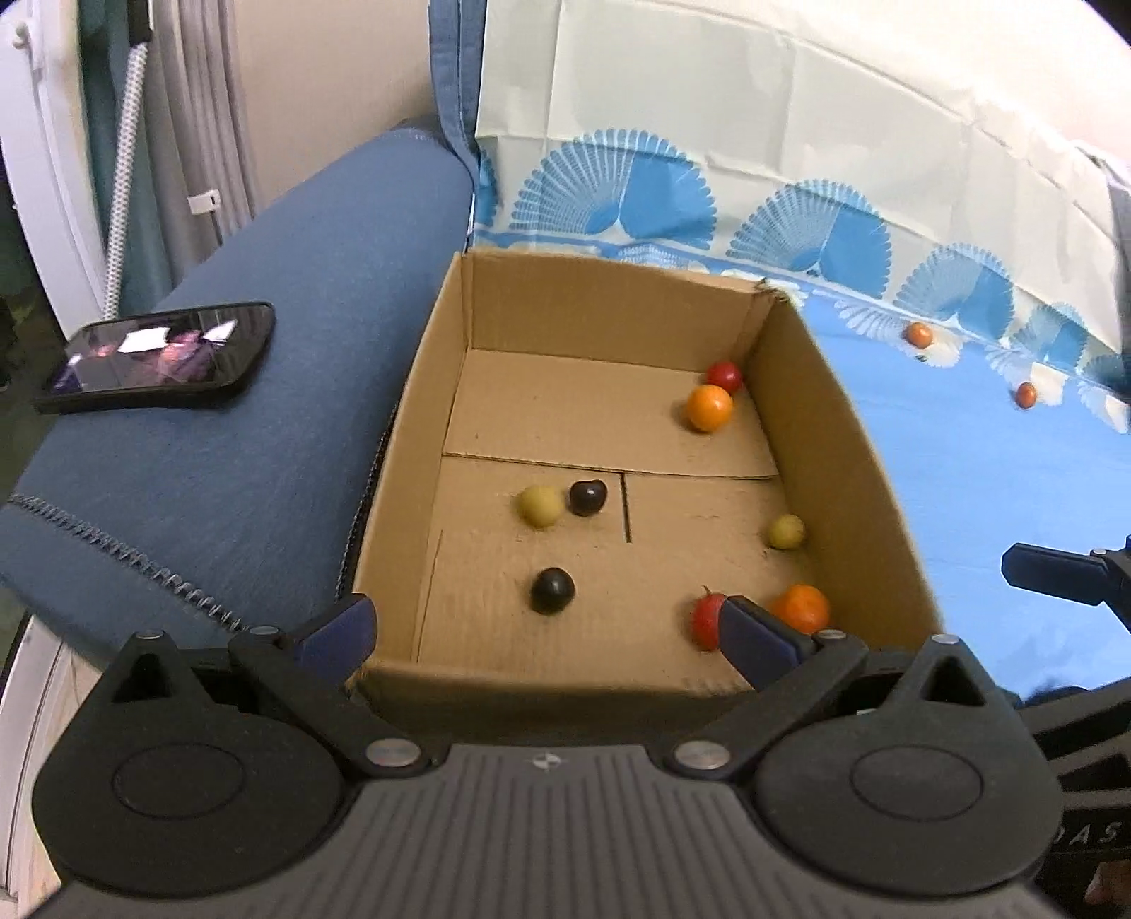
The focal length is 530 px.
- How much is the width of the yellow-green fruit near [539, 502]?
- From the image, the width of the yellow-green fruit near [539, 502] is estimated at 0.030 m.
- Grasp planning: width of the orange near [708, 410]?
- To grasp the orange near [708, 410], the gripper must open about 0.037 m.
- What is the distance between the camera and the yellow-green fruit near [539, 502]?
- The yellow-green fruit near [539, 502] appears at a camera distance of 0.351 m.
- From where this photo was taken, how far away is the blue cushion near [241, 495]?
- The blue cushion near [241, 495] is at a depth of 0.220 m.
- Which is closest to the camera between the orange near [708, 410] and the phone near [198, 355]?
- Depth-wise, of the orange near [708, 410] and the phone near [198, 355], the nearer is the phone.
